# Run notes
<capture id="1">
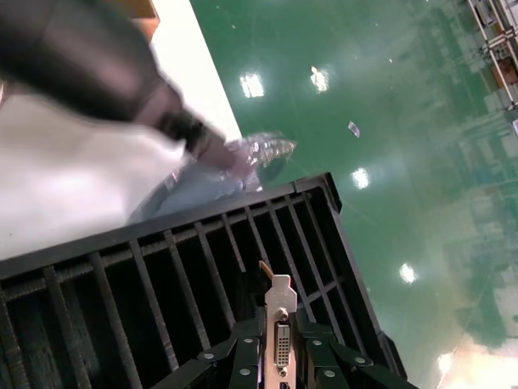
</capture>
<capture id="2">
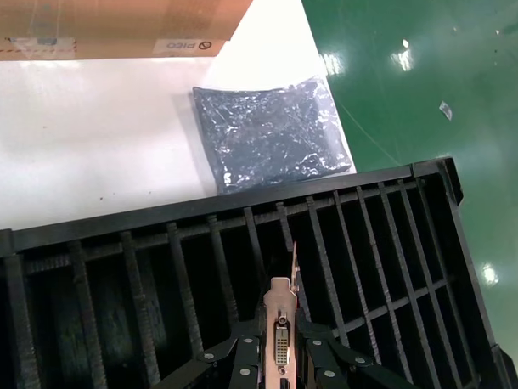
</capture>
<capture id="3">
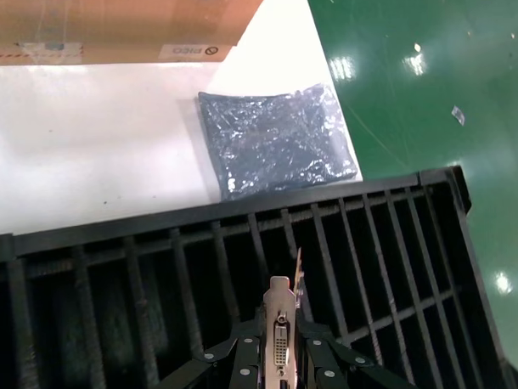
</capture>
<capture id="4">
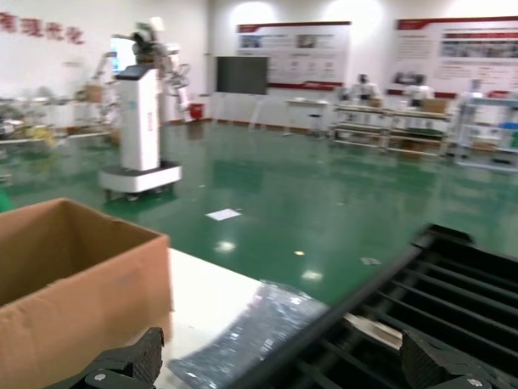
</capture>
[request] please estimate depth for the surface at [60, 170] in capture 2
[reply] 37.9 centimetres
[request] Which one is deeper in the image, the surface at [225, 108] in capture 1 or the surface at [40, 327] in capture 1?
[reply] The surface at [225, 108] in capture 1
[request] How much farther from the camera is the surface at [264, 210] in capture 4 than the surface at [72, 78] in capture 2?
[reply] 268.4 centimetres
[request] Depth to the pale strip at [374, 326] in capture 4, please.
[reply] 33.7 centimetres
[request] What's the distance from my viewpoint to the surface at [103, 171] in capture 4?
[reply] 311.2 centimetres
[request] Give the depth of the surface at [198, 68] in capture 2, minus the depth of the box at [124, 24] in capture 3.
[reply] 12.9 centimetres
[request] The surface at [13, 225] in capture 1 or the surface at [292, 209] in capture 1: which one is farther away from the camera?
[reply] The surface at [292, 209] in capture 1
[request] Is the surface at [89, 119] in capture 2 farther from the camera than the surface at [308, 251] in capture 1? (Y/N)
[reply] N
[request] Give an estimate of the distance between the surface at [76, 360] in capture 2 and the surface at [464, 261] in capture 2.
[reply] 47.8 centimetres
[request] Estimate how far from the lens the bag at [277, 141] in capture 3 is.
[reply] 49.3 centimetres
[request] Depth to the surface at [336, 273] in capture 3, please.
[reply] 38.4 centimetres
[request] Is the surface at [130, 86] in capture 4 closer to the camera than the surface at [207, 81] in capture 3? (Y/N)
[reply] N
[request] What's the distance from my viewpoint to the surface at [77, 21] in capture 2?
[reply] 34.5 centimetres
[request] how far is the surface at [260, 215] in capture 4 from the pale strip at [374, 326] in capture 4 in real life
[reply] 265.7 centimetres
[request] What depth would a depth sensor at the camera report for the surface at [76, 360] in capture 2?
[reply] 33.8 centimetres
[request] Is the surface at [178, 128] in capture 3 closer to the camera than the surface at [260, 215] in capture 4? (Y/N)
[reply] Y
